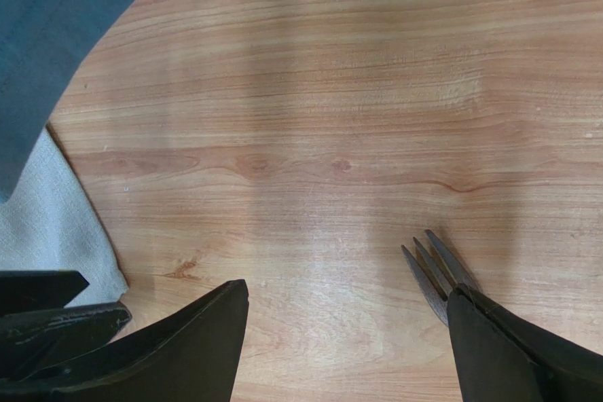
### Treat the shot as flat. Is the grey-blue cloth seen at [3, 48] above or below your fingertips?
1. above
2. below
1

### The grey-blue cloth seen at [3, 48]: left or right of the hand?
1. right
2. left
2

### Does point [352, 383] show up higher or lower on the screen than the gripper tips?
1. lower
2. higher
1

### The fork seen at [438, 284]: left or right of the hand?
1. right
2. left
1

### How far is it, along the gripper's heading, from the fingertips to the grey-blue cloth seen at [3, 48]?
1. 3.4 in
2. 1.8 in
2

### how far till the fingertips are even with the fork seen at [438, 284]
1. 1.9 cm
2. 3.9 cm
2

